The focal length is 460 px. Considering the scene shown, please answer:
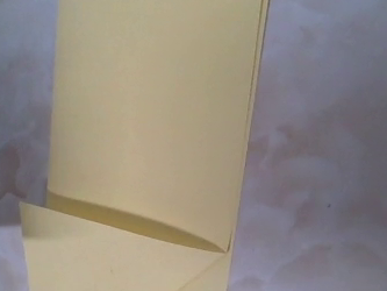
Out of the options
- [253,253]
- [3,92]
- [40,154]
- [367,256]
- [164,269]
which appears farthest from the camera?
[3,92]

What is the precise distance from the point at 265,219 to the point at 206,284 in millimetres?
31

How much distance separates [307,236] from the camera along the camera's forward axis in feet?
0.390

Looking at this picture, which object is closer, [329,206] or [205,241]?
[329,206]

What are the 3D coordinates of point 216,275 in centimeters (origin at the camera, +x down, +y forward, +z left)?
(4.0, 13.9, -0.7)

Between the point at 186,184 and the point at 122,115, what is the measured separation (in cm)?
4.0

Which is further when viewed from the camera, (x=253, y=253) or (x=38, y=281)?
(x=38, y=281)

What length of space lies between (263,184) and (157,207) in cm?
4.4

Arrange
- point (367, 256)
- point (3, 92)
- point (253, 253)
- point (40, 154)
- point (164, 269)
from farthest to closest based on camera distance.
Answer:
1. point (3, 92)
2. point (40, 154)
3. point (164, 269)
4. point (253, 253)
5. point (367, 256)

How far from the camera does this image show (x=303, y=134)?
121mm

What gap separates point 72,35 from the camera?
0.192m

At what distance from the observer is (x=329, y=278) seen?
0.375 feet

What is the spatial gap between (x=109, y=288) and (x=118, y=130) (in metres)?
0.061

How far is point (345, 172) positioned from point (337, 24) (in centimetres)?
3.7

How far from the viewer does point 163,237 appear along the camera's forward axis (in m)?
0.155

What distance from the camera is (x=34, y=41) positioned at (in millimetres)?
212

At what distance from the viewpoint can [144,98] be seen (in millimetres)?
162

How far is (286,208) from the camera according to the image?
4.87 inches

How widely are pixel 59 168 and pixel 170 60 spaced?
0.076 meters

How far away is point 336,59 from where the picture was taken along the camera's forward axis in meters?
0.116

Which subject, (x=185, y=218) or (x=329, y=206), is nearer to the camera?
(x=329, y=206)

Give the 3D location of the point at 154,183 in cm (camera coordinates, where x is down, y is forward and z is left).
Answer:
(1.3, 15.8, 1.4)

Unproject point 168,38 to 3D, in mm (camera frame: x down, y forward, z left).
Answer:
(-35, 155, 8)
